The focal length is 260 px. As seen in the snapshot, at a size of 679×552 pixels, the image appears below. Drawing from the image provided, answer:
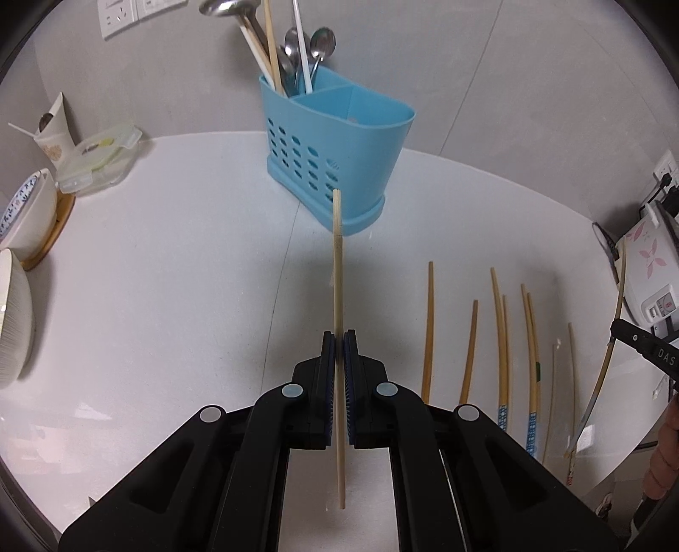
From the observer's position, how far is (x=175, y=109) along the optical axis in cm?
30.1

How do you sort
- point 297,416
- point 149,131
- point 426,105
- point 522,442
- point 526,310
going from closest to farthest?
point 297,416 → point 522,442 → point 526,310 → point 426,105 → point 149,131

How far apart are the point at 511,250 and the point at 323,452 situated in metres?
0.335

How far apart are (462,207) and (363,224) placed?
16.0 cm

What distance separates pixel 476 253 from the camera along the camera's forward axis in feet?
0.953

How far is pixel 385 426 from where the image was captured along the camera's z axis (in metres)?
0.064

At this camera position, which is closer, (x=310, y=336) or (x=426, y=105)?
(x=310, y=336)

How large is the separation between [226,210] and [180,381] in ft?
0.637

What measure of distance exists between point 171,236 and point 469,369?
1.168 ft

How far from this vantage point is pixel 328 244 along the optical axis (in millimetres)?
272

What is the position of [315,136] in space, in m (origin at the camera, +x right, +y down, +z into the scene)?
(-0.018, -0.121, 0.198)

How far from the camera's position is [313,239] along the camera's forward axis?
0.273 meters

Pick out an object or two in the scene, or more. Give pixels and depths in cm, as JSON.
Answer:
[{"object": "blue caddy", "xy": [340, 157], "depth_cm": 19.7}]

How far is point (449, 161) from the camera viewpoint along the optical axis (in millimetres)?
371

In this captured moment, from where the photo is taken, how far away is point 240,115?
0.328m

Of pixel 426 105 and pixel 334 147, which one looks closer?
pixel 334 147

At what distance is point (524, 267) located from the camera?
0.958 feet

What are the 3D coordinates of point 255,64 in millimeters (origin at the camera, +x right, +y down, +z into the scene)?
(-109, -289, 250)
